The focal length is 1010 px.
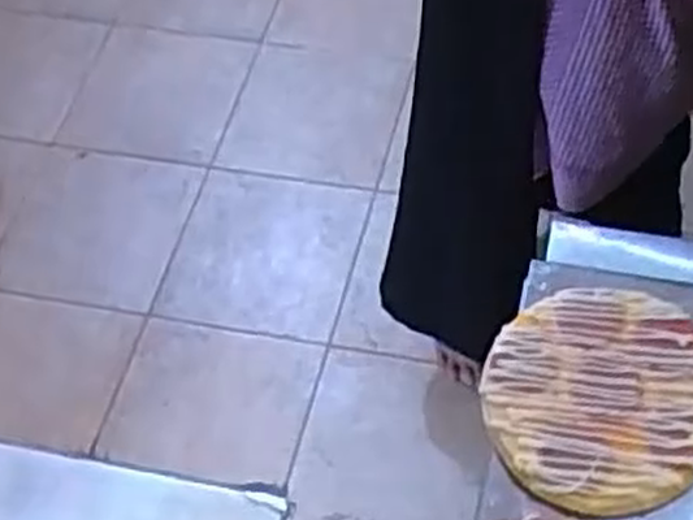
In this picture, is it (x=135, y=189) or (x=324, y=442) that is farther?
(x=135, y=189)

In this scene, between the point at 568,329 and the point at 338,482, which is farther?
the point at 338,482

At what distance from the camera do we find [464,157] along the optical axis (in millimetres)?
1142

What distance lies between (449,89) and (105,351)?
2.628ft

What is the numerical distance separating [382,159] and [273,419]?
0.513 meters

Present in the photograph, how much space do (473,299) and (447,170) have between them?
0.195 m

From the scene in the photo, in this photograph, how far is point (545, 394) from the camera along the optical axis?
635 mm

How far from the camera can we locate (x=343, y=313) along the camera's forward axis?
161.3 cm

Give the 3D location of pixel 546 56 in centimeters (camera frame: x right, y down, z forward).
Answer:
(19.1, -19.5, 95.7)

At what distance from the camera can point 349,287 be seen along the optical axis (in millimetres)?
1635

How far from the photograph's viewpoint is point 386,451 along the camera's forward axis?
4.865 ft

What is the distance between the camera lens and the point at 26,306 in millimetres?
1746

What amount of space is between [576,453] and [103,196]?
4.278 ft

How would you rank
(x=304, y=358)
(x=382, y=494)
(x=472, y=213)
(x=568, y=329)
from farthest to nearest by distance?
(x=304, y=358) > (x=382, y=494) > (x=472, y=213) > (x=568, y=329)

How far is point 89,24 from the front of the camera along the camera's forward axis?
2049mm

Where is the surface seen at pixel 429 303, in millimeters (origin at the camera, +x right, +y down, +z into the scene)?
(110, 58, 1335)

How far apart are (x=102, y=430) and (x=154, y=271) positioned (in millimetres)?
277

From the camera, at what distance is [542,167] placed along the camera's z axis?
42.28 inches

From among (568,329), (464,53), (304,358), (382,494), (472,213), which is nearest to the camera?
(568,329)

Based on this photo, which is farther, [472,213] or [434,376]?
[434,376]

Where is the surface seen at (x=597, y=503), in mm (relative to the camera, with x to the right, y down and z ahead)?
(152, 149, 603)

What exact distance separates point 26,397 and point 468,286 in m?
0.792

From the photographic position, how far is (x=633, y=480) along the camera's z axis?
0.598 meters
